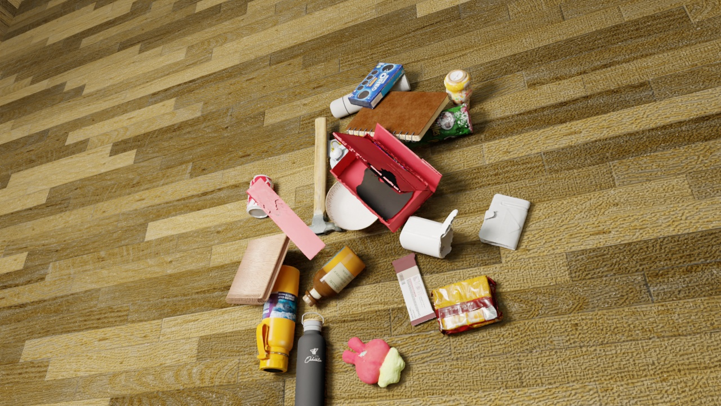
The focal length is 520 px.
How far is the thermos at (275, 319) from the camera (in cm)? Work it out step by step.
Edges: (283, 264), (270, 371)
Actual span across the view ~ 24.4 cm
Span in pixels = sqrt((283 - 270)**2 + (371 - 264)**2) = 108 px
Distance from the camera = focal length * actual span / span in pixels = 520 * 24.4 / 108 = 117.5 cm
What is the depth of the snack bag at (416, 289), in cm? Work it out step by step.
Edges: (402, 257), (424, 322)
Actual span across the view ~ 14.8 cm
Span in pixels = sqrt((424 - 402)**2 + (322 - 257)**2) = 69 px
Distance from the camera = focal length * actual span / span in pixels = 520 * 14.8 / 69 = 111.5 cm
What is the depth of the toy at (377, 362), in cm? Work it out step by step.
Edges: (343, 360), (404, 360)
Actual span across the view ~ 12.5 cm
Span in pixels = 404 - 343 = 61 px
Distance from the camera = focal length * actual span / span in pixels = 520 * 12.5 / 61 = 106.6 cm
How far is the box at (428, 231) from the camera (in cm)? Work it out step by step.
Edges: (399, 235), (453, 235)
Actual span across the view ~ 11.4 cm
Span in pixels = 453 - 399 = 54 px
Distance from the camera = focal length * actual span / span in pixels = 520 * 11.4 / 54 = 109.8 cm
